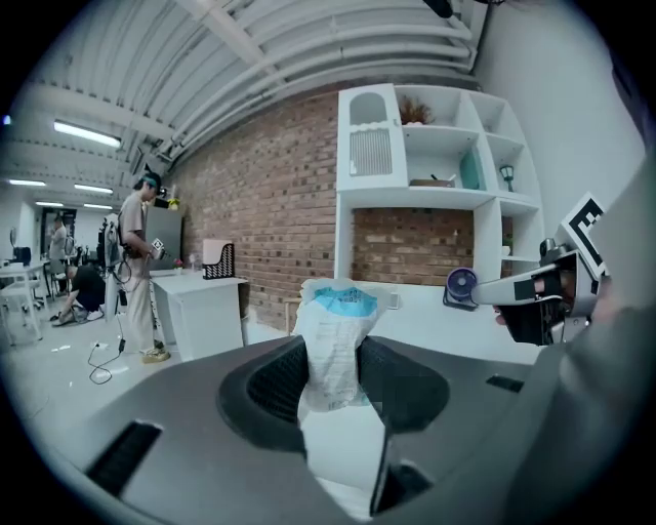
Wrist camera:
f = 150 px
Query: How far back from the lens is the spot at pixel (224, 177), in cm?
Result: About 131.7 cm.
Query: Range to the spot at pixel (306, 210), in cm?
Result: The spot at pixel (306, 210) sits about 103.4 cm away.
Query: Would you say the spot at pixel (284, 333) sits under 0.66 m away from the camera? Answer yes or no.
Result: No
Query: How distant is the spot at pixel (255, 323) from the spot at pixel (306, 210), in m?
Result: Just about 1.031 m.
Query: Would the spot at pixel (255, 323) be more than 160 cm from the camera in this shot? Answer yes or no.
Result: No
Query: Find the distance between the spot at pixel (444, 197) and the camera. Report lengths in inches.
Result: It's 22.4 in away.
